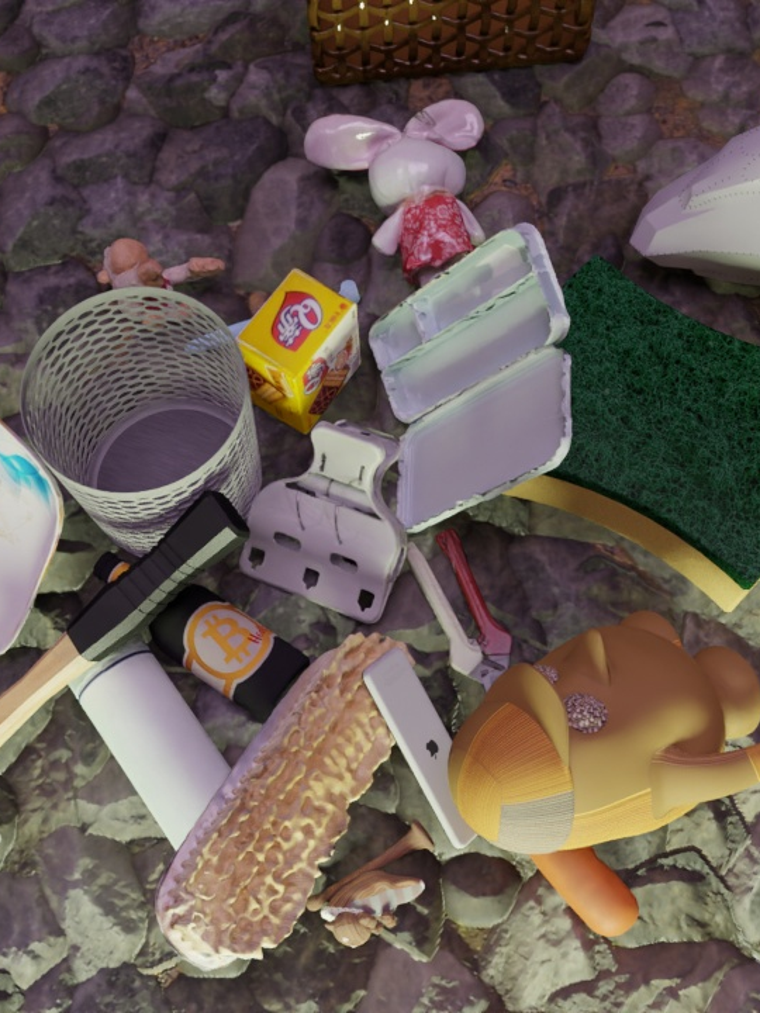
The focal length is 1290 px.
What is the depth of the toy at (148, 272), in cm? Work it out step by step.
Opposite edges: (107, 246), (221, 272)
True span across the line of sight ≈ 9.9 cm
Span in pixels = √((221 - 107)² + (272 - 246)²) = 117 px
Depth = focal length × true span / span in pixels = 1290 × 9.9 / 117 = 109.2 cm
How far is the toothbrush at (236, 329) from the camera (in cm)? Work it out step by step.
Opposite edges: (188, 343), (359, 292)
True span across the line of sight ≈ 15.1 cm
Span in pixels = √((359 - 188)² + (343 - 292)²) = 178 px
Depth = focal length × true span / span in pixels = 1290 × 15.1 / 178 = 109.4 cm
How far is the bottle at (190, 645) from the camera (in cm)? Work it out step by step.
Opposite edges: (95, 565), (290, 688)
True span across the line of sight ≈ 17.5 cm
Span in pixels = √((290 - 95)² + (688 - 565)²) = 231 px
Depth = focal length × true span / span in pixels = 1290 × 17.5 / 231 = 97.7 cm
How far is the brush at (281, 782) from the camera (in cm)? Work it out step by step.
Opposite edges: (404, 648), (187, 963)
True span across the line of sight ≈ 26.4 cm
Span in pixels = √((404 - 187)² + (963 - 648)²) = 383 px
Depth = focal length × true span / span in pixels = 1290 × 26.4 / 383 = 88.9 cm
